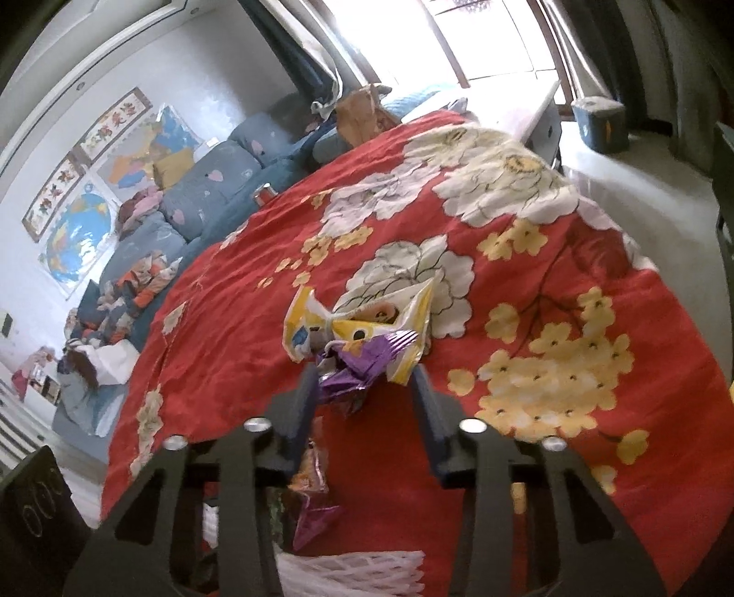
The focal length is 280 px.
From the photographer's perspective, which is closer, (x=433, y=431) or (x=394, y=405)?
(x=433, y=431)

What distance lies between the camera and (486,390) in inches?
4.97

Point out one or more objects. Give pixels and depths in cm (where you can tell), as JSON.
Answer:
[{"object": "red can", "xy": [264, 195]}, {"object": "crumpled purple wrapper", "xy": [353, 368], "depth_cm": 12.5}, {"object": "blue sofa", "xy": [193, 198], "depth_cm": 197.7}]

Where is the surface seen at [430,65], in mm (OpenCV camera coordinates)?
(529, -1895, 1617)

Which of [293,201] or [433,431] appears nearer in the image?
[433,431]

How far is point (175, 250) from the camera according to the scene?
74.67 inches

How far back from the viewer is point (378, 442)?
0.449 ft

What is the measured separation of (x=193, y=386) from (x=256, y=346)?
12.2 cm

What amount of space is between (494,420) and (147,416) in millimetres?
474

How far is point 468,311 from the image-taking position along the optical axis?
0.528 ft

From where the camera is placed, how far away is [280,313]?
25.9 cm

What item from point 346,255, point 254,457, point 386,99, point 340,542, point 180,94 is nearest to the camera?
point 254,457

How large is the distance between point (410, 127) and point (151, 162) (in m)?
2.733

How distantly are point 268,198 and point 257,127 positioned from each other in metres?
2.174

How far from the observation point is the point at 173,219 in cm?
191.9

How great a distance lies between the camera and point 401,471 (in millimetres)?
121

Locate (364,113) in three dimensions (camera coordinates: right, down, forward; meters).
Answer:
(-0.003, -0.578, 0.724)

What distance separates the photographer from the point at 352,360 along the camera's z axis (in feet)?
0.420
